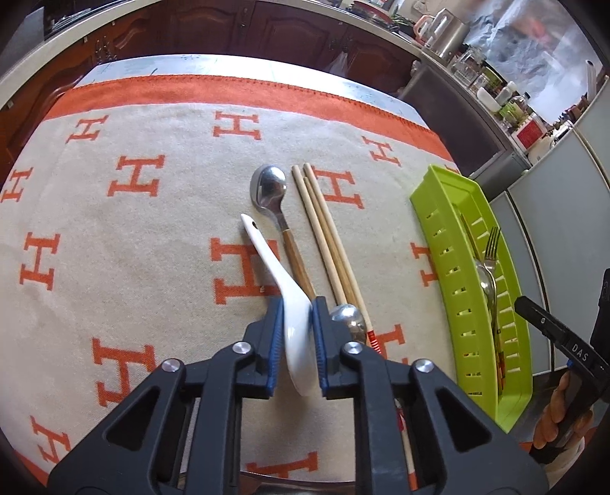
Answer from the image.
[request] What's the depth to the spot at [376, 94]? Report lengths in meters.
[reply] I'd say 0.385 meters.
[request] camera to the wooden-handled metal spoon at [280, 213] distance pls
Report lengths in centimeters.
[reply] About 17.6 centimeters.
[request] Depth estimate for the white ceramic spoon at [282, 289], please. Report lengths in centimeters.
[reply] Its depth is about 12.6 centimeters.
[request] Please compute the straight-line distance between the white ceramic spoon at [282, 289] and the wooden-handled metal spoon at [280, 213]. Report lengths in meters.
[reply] Approximately 0.069 meters.
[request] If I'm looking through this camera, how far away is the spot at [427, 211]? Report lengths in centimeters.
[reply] 21.5 centimeters or so.
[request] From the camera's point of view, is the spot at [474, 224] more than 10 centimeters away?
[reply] yes
